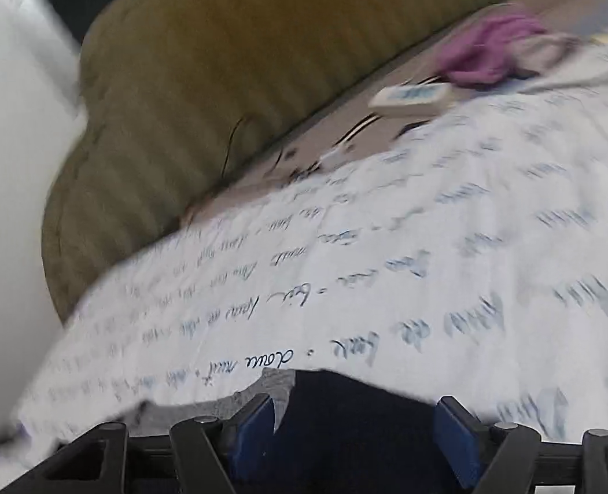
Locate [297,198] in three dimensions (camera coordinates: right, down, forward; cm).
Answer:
(-0.8, -5.7, 50.6)

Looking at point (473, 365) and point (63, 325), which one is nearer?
point (473, 365)

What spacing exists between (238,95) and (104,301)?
1.860 feet

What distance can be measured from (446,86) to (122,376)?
2.020 ft

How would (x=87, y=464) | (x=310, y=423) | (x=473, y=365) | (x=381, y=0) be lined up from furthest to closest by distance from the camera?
(x=381, y=0), (x=310, y=423), (x=473, y=365), (x=87, y=464)

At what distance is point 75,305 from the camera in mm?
949

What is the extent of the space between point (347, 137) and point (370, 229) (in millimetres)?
430

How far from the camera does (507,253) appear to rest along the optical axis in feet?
0.783

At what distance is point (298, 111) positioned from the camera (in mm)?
1051

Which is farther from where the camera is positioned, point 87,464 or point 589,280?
point 589,280

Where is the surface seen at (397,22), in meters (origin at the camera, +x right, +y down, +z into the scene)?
(0.239, -0.640, 1.081)

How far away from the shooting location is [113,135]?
0.912m

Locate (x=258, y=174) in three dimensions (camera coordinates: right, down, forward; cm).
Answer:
(-10.2, -16.1, 94.6)

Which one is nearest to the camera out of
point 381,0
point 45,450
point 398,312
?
point 398,312

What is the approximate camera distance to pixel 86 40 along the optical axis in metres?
0.840

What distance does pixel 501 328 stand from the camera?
20.1 centimetres

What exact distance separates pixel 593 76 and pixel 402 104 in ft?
1.182

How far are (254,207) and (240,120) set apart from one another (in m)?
0.526

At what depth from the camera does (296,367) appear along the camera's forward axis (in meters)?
0.278

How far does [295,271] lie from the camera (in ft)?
1.240

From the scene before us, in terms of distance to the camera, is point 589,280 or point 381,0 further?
point 381,0

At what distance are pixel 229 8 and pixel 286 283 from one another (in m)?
0.848

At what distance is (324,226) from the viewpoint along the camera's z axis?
0.413 m
